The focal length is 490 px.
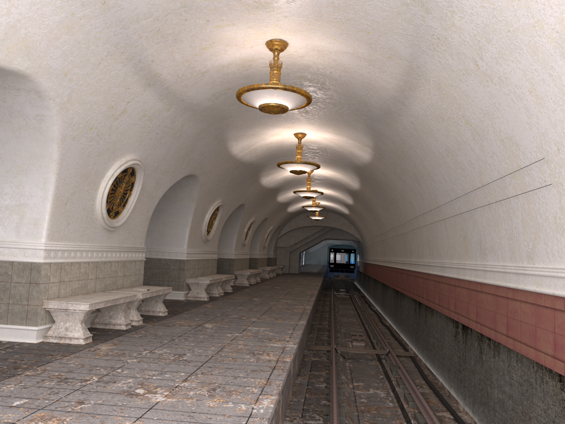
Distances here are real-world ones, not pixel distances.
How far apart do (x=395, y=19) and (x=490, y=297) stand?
3.63 m

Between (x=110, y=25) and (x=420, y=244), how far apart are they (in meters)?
8.25

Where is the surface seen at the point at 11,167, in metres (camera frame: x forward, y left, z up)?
(6.05, 3.35, 0.55)

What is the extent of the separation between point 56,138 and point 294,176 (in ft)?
38.8

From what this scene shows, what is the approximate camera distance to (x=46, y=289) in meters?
6.16

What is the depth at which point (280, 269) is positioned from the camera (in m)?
30.2

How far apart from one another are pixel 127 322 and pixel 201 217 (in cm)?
566

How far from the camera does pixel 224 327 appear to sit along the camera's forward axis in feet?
25.8

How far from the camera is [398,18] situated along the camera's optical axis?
4978mm

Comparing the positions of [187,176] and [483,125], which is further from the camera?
[187,176]

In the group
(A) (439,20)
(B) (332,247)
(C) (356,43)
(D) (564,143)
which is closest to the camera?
(D) (564,143)

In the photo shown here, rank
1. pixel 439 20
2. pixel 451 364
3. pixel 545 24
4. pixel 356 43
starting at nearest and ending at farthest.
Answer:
pixel 545 24 < pixel 439 20 < pixel 356 43 < pixel 451 364

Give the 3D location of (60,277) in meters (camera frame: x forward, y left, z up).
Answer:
(6.46, 2.93, -0.87)

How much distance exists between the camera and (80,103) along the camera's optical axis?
575 cm

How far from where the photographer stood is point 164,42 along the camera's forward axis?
585cm

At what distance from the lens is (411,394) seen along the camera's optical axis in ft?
25.8

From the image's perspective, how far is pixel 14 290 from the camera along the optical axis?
238 inches

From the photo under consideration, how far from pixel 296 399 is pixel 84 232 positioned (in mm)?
4077

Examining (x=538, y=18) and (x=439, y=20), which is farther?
(x=439, y=20)

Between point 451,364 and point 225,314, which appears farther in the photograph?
point 225,314

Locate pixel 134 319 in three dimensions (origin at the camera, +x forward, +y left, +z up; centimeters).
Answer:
(769, 233, -169)

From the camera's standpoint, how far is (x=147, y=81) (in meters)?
6.46

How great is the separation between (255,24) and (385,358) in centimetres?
772
